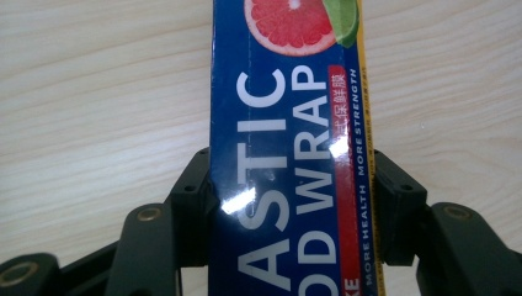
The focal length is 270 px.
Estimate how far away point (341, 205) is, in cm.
7.7
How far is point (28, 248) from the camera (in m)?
0.135
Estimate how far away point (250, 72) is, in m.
0.086
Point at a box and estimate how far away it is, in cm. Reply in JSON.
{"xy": [294, 243], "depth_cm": 7.6}
